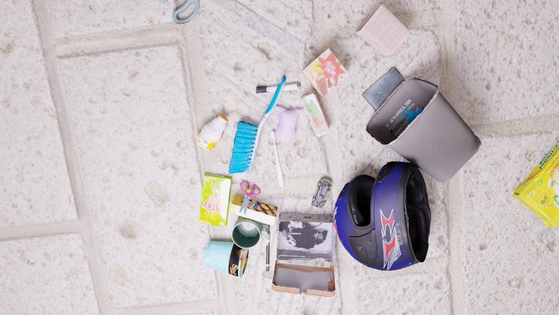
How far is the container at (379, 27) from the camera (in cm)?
108.9
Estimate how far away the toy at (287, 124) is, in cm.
117.2
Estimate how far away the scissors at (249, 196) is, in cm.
117.9
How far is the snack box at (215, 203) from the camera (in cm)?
123.1
